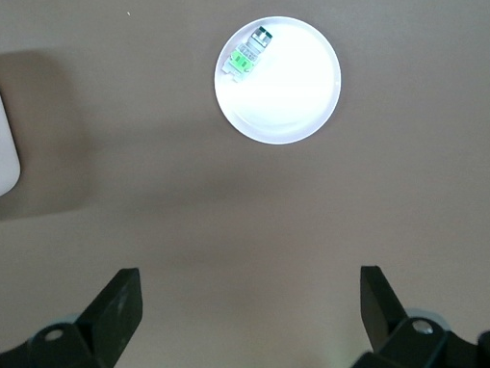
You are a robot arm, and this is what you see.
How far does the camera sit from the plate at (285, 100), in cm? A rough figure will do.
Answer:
The depth is 56 cm.
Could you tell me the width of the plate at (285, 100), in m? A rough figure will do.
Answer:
My estimate is 0.18 m.
